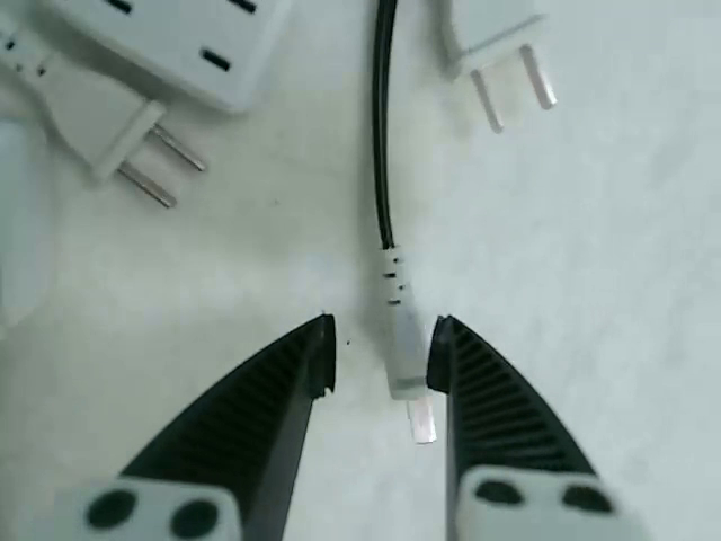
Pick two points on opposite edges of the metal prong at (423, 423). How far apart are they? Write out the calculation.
True size: about 1.5 cm
Opposite edges: (418, 397), (427, 443)
Size in pixels = sqrt((427 - 418)^2 + (443 - 397)^2) = 47 px
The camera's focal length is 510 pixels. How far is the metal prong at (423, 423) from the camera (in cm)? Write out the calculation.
Distance = focal length * true size / size in pixels = 510 * 1.5 / 47 = 16.3 cm
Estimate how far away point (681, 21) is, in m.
0.126
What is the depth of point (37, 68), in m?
0.123
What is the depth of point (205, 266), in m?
0.142
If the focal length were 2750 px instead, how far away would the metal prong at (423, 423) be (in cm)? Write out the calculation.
Distance = focal length * true size / size in pixels = 2750 * 1.5 / 47 = 87.8 cm
